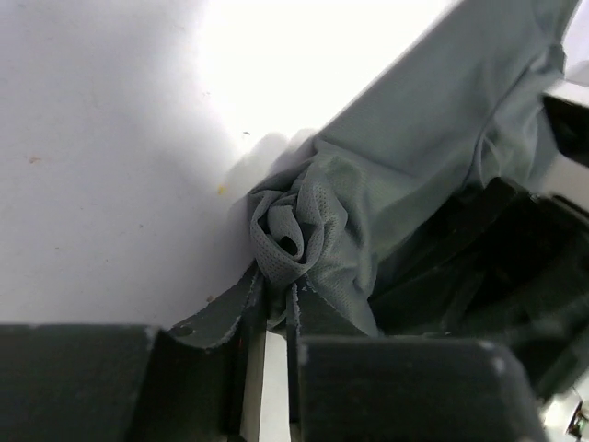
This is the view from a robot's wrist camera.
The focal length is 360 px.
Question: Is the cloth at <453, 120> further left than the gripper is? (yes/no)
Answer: No.

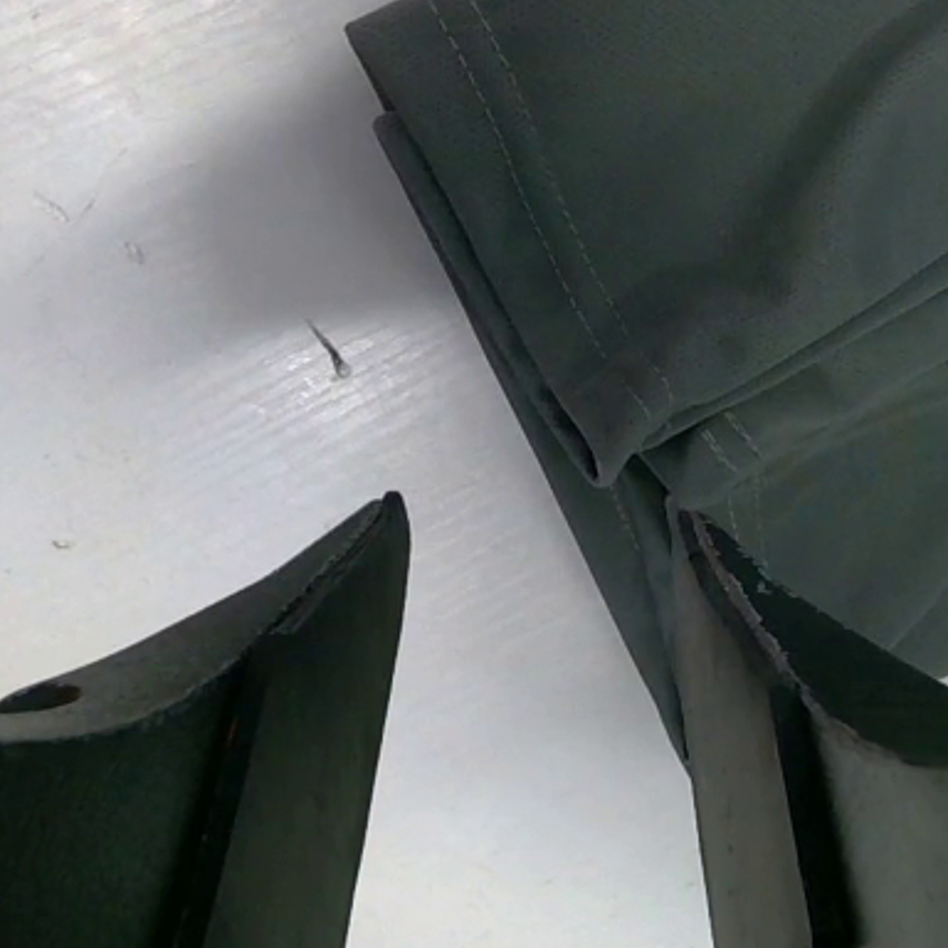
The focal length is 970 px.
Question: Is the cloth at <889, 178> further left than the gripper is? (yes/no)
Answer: No.

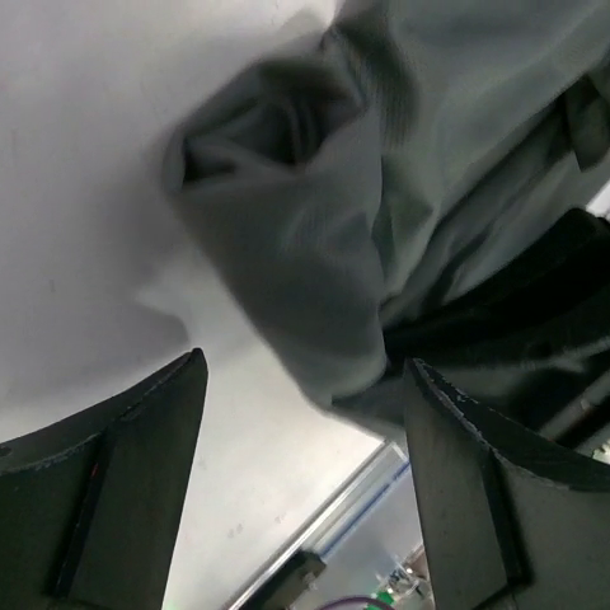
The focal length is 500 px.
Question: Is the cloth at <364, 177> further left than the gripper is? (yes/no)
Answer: No.

